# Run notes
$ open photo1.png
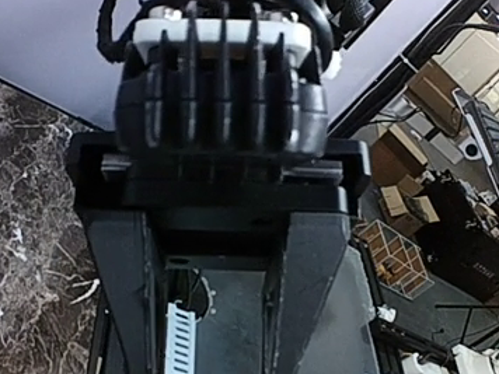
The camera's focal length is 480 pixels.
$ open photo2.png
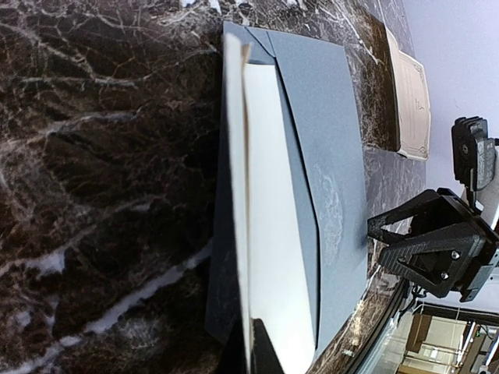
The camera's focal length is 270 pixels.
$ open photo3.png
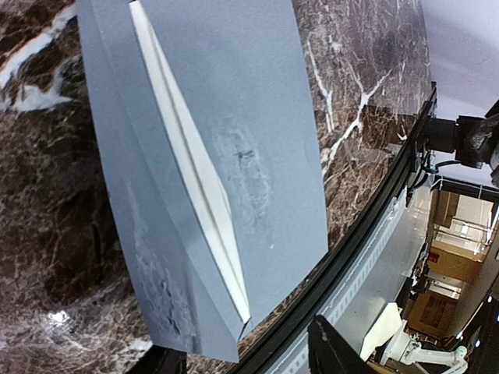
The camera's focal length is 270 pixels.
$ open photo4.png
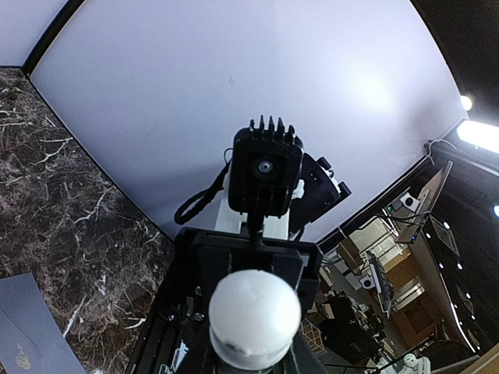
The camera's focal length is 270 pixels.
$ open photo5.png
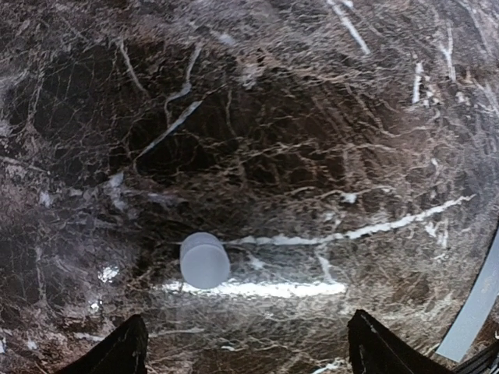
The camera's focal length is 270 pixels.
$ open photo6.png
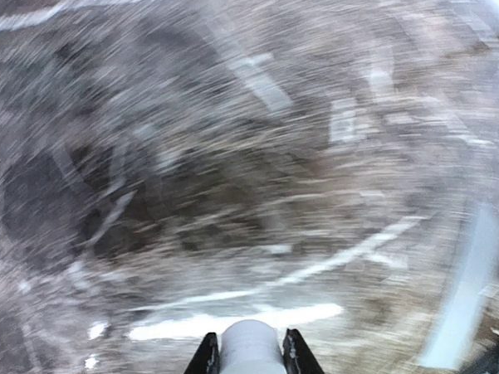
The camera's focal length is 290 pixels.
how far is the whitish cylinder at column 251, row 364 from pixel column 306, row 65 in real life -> about 0.213 m
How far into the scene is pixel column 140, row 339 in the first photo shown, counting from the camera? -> about 0.139 m
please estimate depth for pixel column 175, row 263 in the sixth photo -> about 0.175 m
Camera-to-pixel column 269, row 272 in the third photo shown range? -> about 0.168 m
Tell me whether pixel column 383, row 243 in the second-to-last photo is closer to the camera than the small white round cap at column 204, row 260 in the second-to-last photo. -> no
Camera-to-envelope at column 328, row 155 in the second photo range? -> about 0.158 m
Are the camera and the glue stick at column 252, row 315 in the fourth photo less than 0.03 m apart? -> no
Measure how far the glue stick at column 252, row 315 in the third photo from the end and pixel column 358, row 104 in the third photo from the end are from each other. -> about 0.684 m
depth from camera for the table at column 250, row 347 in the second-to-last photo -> about 0.153 m
